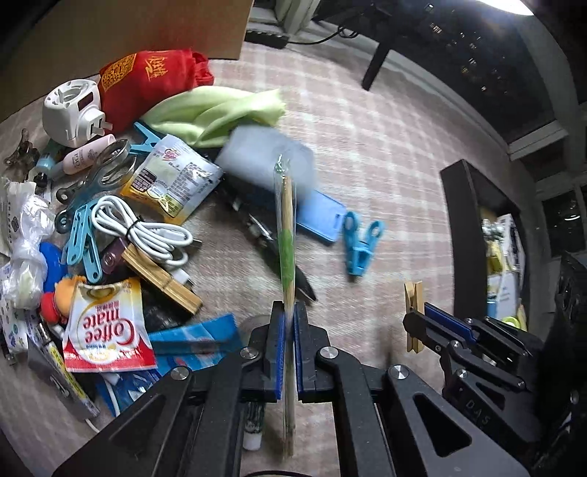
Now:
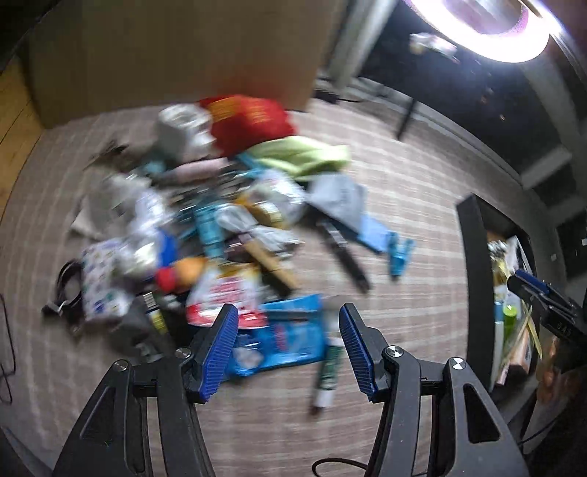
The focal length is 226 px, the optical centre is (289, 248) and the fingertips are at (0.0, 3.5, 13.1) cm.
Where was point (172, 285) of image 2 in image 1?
[53, 316]
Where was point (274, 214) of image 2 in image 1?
[166, 201]
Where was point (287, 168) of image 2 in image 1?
[190, 131]
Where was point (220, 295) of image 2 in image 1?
[93, 330]
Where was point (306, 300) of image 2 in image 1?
[216, 324]
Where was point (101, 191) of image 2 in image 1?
[5, 201]
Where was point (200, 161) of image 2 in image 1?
[86, 144]
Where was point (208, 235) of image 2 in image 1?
[82, 245]
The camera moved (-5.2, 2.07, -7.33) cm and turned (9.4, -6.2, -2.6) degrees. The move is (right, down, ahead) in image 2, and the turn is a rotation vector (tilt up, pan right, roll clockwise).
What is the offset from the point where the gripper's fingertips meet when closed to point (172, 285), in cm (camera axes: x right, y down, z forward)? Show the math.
In image 1: (53, 316)
Lens distortion: too large to triangulate
Depth ≈ 16.1 cm
Right of the camera ≈ -9.3 cm
Down from the camera ≈ 3.0 cm
From the fingertips = (right, down, depth) - fingertips = (-9.3, 3.0, 16.1) - (0.0, 3.5, 13.1) = (-9.3, -0.5, 3.0) cm
Is that point where the fingertips would close? no
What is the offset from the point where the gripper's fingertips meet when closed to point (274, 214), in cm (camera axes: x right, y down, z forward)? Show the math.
In image 1: (166, 201)
Lens distortion: too large to triangulate
Depth ≈ 21.6 cm
Right of the camera = (x - centre x) * depth / focal length = (274 - 289) * 21.6 / 226 = -1.4 cm
Down from the camera = (y - centre y) * depth / focal length = (214 - 248) * 21.6 / 226 = -3.2 cm
From the fingertips = (right, down, depth) - fingertips = (-1.4, -3.2, 21.6) - (0.0, 3.5, 13.1) = (-1.4, -6.7, 8.5) cm
Is that point where the fingertips would close? no
